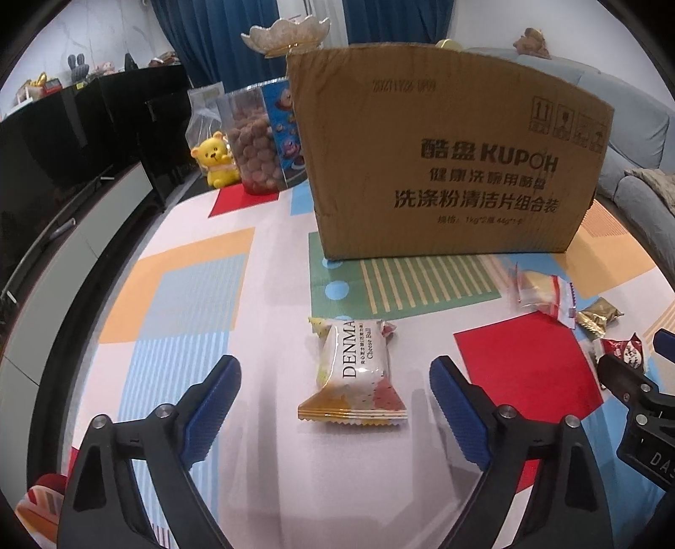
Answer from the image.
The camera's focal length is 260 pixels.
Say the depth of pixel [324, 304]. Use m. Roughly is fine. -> Estimated at 0.18 meters.
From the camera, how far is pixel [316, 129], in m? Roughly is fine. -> Roughly 0.12 meters.
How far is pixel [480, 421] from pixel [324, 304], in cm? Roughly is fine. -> Approximately 13 centimeters.
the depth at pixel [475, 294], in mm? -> It's roughly 163 millimeters from the lens.
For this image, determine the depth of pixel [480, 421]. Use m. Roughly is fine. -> It's roughly 0.06 meters from the lens.
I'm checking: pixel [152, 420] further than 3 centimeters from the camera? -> yes
